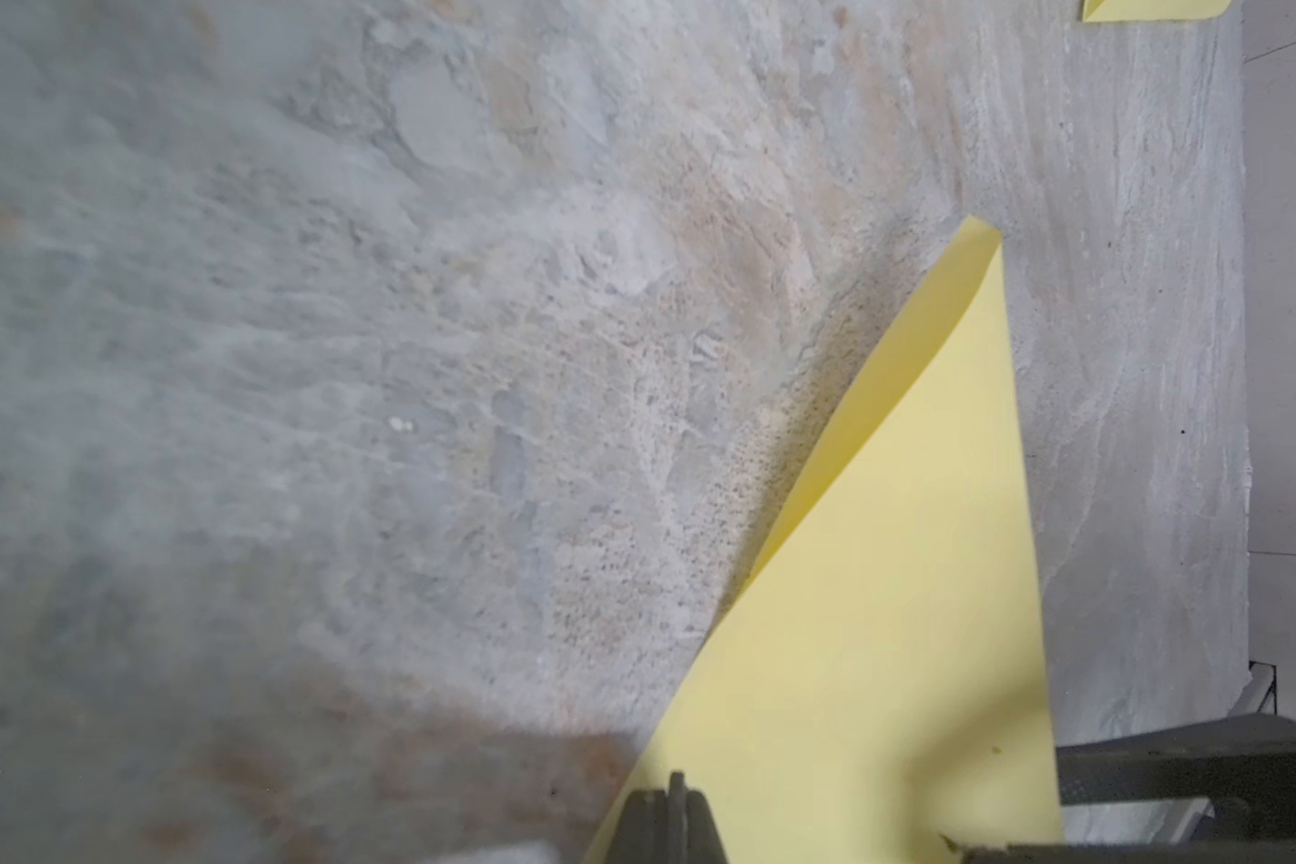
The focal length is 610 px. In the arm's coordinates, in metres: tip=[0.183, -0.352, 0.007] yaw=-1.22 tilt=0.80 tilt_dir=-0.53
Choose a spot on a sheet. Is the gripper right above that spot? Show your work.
Sheet: pixel (892, 556)
Spot straight below the gripper: (669, 804)
Gap right in the picture ≈ 0.046 m
Gap up in the picture ≈ 0.033 m
Picture right, in the arm's axes = (cos(yaw), sin(yaw)) = (cos(-1.22), sin(-1.22)) = (0.344, -0.939)
Picture up, in the arm's axes = (-sin(yaw), cos(yaw)) = (0.939, 0.344)
Move = gap right × picture right + gap up × picture up = 0.046 × (0.344, -0.939) + 0.033 × (0.939, 0.344) = (0.047, -0.032) m
Target = tip + move = (0.183, -0.352) + (0.047, -0.032) = (0.230, -0.384) m
Distance to move = √(0.047² + (-0.032)²) = 0.057 m
Lined up (within 0.02 m)? 0.057 ≥ 0.02, so no
